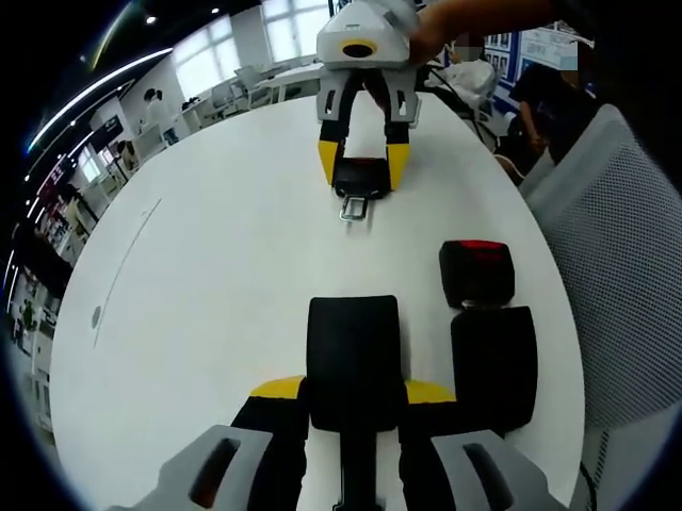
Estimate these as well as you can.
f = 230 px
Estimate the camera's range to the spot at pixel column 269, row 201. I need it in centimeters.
About 22.7 centimeters from the camera.

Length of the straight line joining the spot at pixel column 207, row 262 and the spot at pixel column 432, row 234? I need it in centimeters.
Close to 21.3 centimeters.

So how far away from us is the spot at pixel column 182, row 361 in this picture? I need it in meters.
Estimated at 0.141 meters.

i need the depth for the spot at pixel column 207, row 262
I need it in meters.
It's 0.192 meters away.

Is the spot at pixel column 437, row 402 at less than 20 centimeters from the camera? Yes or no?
Yes

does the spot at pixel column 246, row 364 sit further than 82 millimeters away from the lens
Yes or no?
Yes

